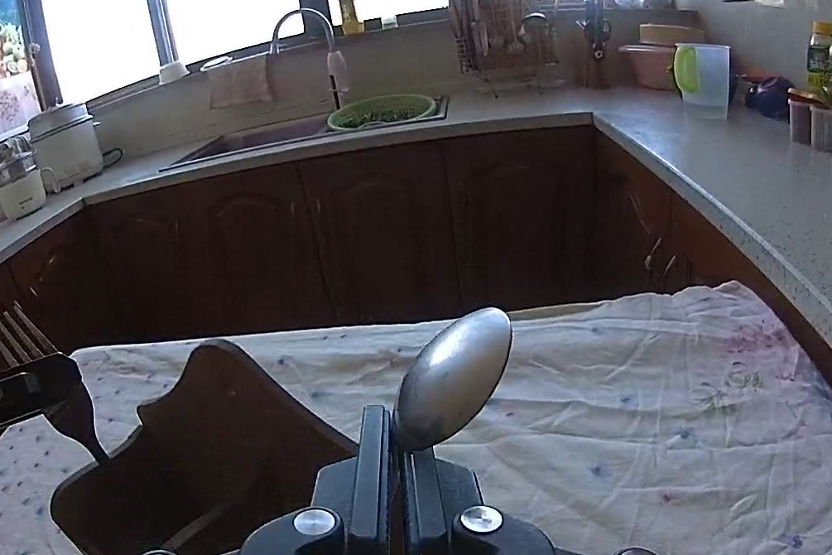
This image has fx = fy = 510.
Operator: The fork or the metal spoon: which one is farther away from the camera?
Robot: the fork
Operator: The rice cooker at (x=61, y=132) or the slatted brown wooden utensil holder: which one is farther away from the camera?
Robot: the rice cooker
Operator: I'm curious how wide the metal spoon is.
Robot: 18 mm
Operator: Next: overall length of the metal spoon.
Robot: 40 mm
